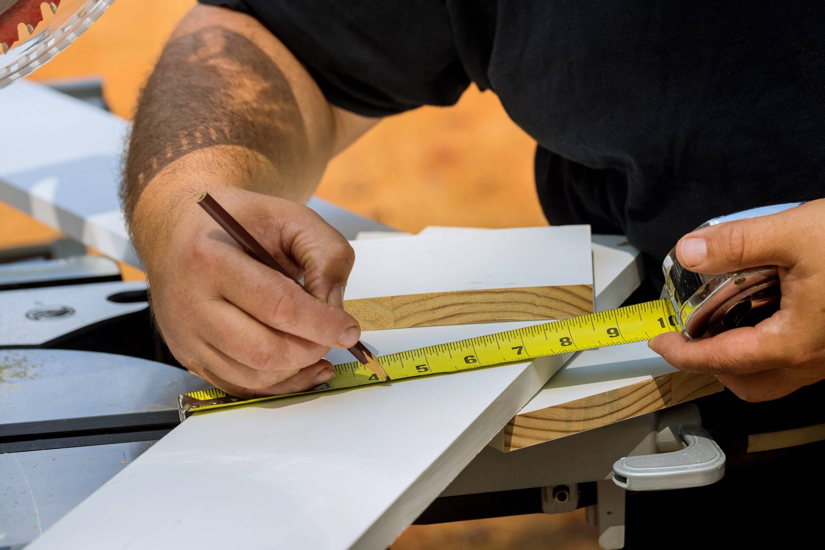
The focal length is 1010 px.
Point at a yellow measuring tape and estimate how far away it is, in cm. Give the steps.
Pixel: (483, 352)
Edges: (182, 406), (673, 315)
Size in the image = √((673 − 182)² + (406 − 315)²) = 499 px
True size ≈ 25.8 cm
Distance from the camera = focal length × true size ÷ size in the image = 1010 × 25.8 ÷ 499 = 52.2 cm
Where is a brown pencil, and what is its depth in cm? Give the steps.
Pixel: (276, 265)
Edges: (199, 196), (388, 379)
Size in the image = √((388 − 199)² + (379 − 196)²) = 263 px
True size ≈ 12.6 cm
Distance from the camera = focal length × true size ÷ size in the image = 1010 × 12.6 ÷ 263 = 48.4 cm
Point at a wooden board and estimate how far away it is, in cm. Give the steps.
Pixel: (473, 277)
Edges: (346, 287), (591, 267)
Size in the image = √((591 − 346)² + (287 − 267)²) = 246 px
True size ≈ 14.1 cm
Distance from the camera = focal length × true size ÷ size in the image = 1010 × 14.1 ÷ 246 = 57.9 cm
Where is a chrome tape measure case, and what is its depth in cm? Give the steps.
Pixel: (724, 289)
Edges: (678, 320), (800, 203)
Size in the image = √((800 − 678)² + (320 − 203)²) = 169 px
True size ≈ 8.3 cm
Distance from the camera = focal length × true size ÷ size in the image = 1010 × 8.3 ÷ 169 = 49.6 cm
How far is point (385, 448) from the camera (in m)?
0.461
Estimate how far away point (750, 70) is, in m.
0.583
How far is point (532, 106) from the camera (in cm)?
68.0
